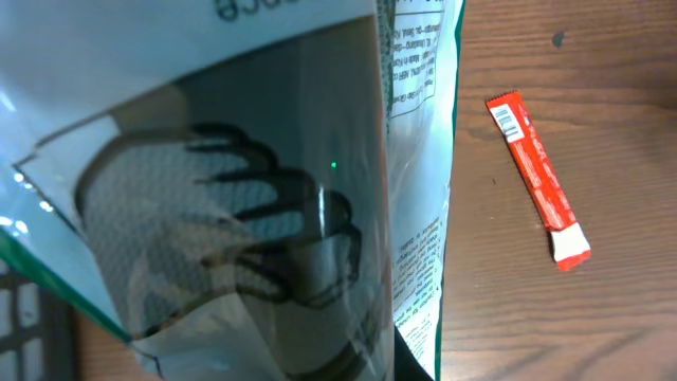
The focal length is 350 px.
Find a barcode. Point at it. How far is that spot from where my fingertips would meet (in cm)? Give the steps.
Where the fingertips would meet: pixel (337, 312), depth ≈ 9.5 cm
Barcode: pixel (506, 121), depth ≈ 29.5 cm
Forward = object depth - fingertip depth = 29.5 - 9.5 = 20.0 cm
Right of the fingertips ≈ 14.3 cm
Down from the fingertips ≈ -9.4 cm
Straight-line distance = √(forward² + right² + down²) = √(20.0² + 14.3² + (-9.4)²) = 26.3 cm
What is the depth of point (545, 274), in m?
0.291
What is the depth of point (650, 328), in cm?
29.0
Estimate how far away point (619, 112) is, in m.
0.305
